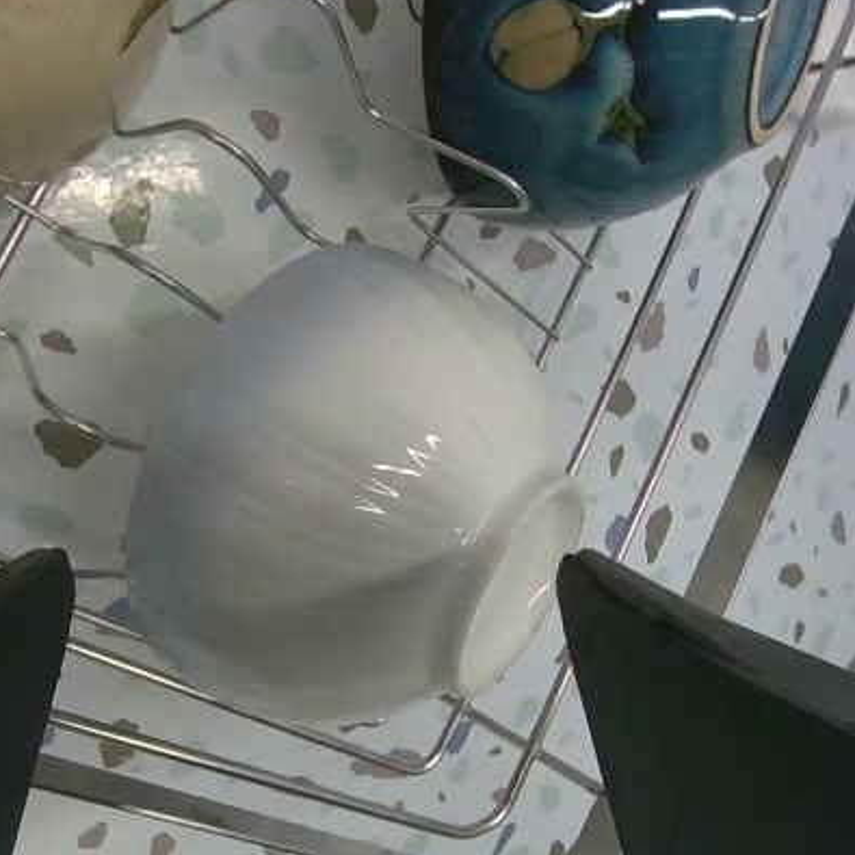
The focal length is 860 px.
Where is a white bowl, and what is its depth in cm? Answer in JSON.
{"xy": [358, 511], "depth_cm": 16.1}
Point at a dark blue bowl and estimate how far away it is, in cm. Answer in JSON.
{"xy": [598, 68], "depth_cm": 18.6}
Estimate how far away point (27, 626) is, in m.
0.130
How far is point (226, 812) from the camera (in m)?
0.168
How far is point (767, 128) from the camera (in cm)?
21.3
